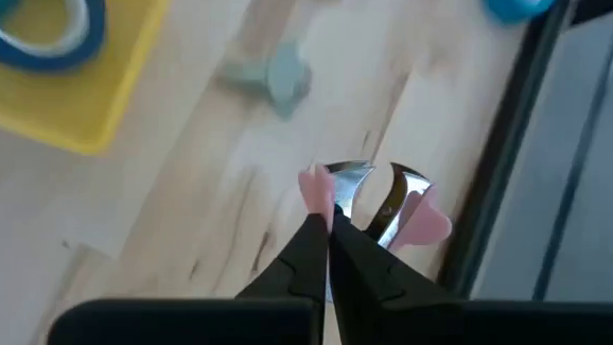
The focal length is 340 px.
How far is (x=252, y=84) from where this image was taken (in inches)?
8.87

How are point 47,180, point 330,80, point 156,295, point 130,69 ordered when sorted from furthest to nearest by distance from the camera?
1. point 330,80
2. point 156,295
3. point 47,180
4. point 130,69

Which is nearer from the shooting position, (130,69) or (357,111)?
(130,69)

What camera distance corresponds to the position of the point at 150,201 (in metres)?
0.202

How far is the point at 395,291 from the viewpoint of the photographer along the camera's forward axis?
0.062 metres

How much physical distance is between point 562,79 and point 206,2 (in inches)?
44.94

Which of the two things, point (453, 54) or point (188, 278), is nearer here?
point (188, 278)

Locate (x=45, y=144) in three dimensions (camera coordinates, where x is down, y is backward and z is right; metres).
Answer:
(-0.015, -0.182, -0.144)

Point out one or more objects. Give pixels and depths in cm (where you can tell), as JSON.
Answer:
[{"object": "pink staple remover", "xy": [417, 222], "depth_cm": 11.9}, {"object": "pink handles", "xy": [318, 186]}]

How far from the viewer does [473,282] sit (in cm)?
27.5

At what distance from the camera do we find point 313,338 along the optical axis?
0.121 feet

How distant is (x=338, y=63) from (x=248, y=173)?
104mm

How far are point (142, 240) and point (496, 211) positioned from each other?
0.267m

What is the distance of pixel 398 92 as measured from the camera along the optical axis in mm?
270

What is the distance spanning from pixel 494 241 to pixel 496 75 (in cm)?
14.5

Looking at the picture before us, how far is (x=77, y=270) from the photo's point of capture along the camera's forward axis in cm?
18.7

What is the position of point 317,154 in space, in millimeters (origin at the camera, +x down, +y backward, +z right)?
(-13, -243, 8)

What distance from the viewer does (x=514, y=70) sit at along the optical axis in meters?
0.315
